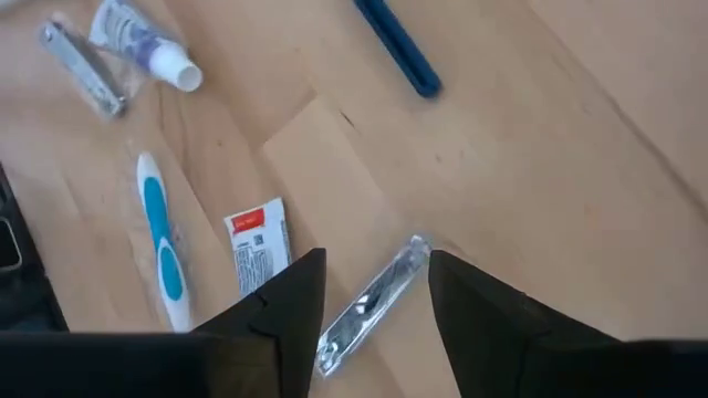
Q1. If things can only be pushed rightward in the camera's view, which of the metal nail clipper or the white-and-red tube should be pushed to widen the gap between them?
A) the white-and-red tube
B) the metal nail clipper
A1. B

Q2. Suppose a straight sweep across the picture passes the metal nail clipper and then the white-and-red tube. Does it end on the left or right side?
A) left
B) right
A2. A

